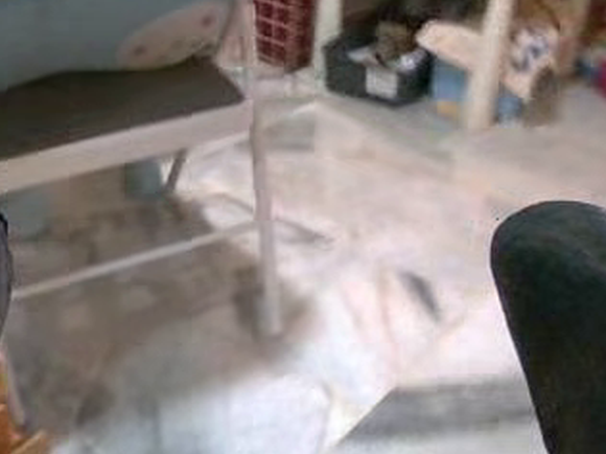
Range to pixel (129, 435)? (Unit: inches) A rough figure will do. Tell me briefly. About 40 inches from the camera.
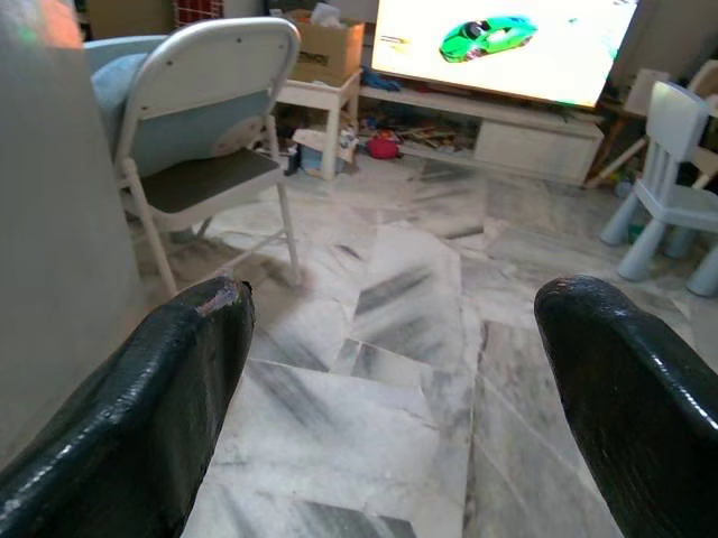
Range to pixel (615, 493)? (Unit: inches) A rough figure will do. Tell me briefly. About 3 inches from the camera.
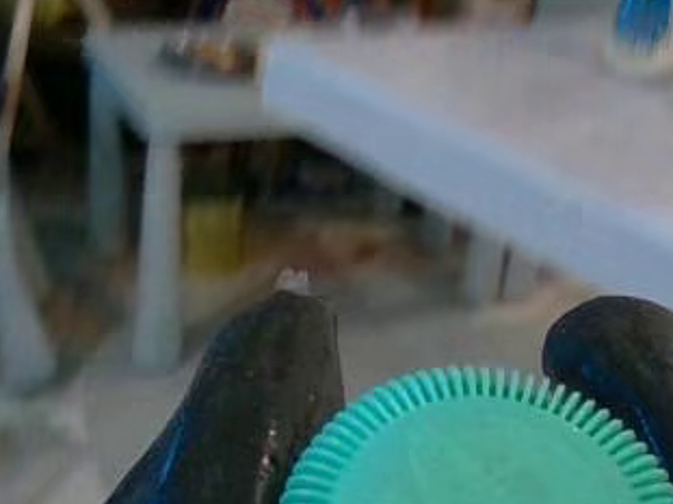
Range to pixel (366, 81)? (Unit: inches) A rough figure will do. Tell me briefly. About 19 inches from the camera.
